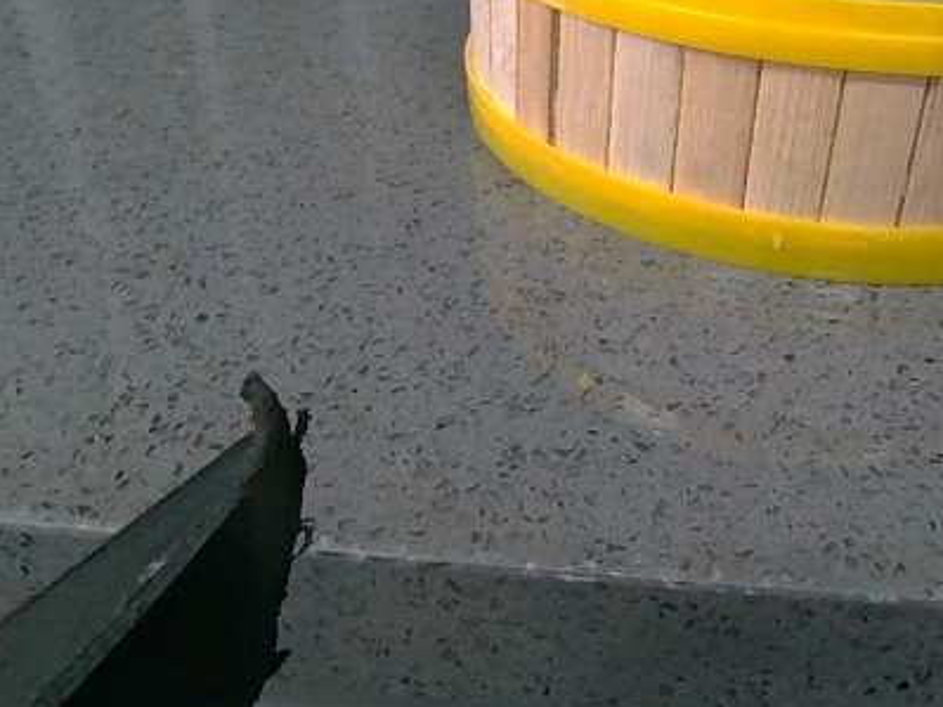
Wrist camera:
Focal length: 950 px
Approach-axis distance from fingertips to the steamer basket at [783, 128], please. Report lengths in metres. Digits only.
0.117
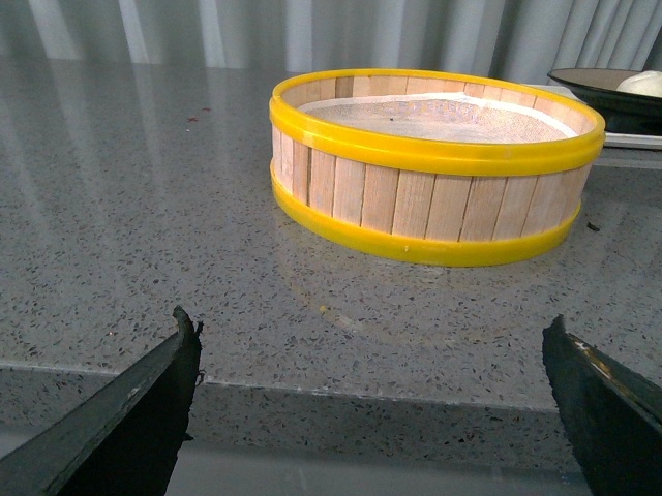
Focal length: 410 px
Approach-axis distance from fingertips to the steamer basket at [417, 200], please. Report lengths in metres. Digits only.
0.118
